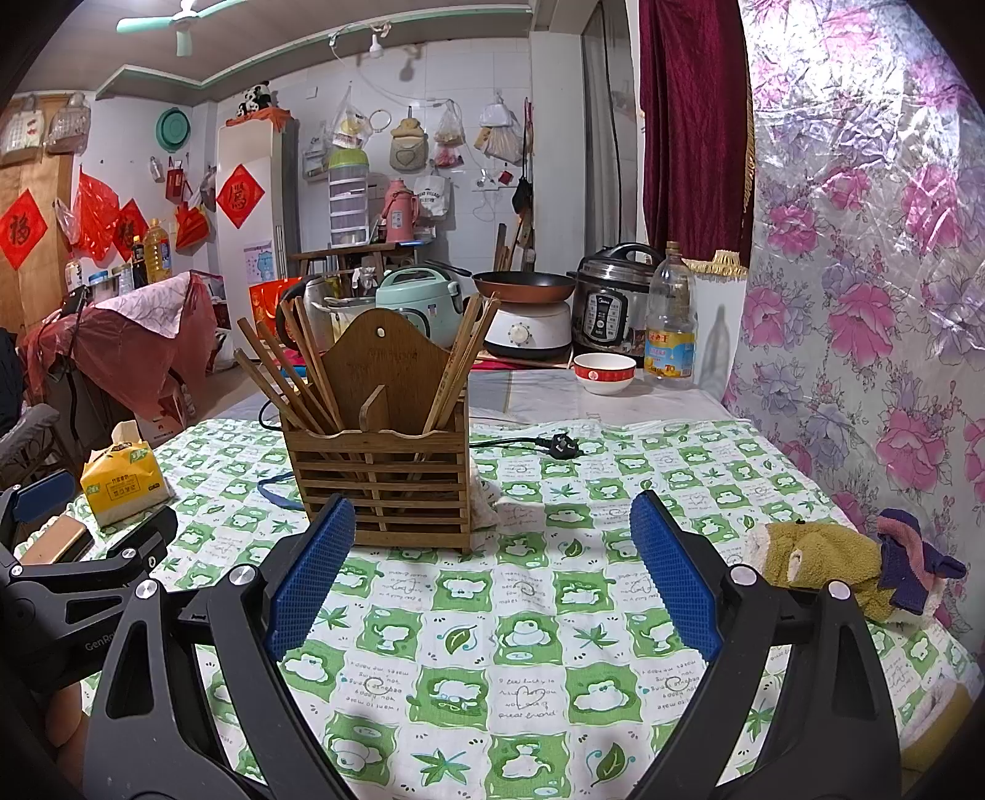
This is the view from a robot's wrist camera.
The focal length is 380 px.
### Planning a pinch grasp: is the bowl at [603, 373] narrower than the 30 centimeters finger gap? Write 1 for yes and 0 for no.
1

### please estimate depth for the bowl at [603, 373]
65.8 centimeters.

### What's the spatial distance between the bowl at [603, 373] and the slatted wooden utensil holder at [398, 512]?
It's about 47.7 centimeters.

